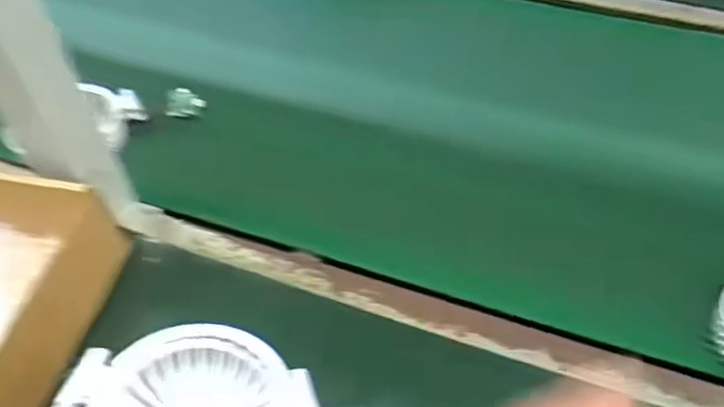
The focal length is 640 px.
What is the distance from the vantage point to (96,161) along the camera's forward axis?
458mm

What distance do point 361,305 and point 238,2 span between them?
53.7cm

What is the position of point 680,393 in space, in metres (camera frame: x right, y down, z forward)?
(0.202, 0.121, 0.394)

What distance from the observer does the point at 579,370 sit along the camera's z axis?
1.346 ft

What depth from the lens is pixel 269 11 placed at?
0.843 m

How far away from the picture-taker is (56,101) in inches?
16.25

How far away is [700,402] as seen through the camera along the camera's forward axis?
389 mm

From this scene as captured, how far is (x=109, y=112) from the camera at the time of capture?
1.832 ft

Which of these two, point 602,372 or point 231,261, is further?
point 231,261

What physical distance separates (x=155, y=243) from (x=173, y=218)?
0.099ft

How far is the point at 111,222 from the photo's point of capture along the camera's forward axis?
0.453m

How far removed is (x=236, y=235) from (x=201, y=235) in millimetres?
26

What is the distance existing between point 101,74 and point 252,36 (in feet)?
0.646

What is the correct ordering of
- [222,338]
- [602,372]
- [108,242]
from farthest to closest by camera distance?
[108,242] > [602,372] > [222,338]

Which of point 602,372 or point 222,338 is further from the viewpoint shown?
point 602,372

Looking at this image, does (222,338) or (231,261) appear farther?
(231,261)

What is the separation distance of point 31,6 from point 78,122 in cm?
8.5

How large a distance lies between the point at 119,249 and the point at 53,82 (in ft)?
0.414

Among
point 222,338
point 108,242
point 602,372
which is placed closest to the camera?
point 222,338

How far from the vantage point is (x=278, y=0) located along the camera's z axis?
83.3cm

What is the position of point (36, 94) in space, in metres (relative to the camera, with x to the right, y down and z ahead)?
(-0.196, -0.066, 0.398)

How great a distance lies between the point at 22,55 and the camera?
1.248 feet

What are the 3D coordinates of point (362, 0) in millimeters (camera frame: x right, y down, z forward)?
(1, -262, 830)
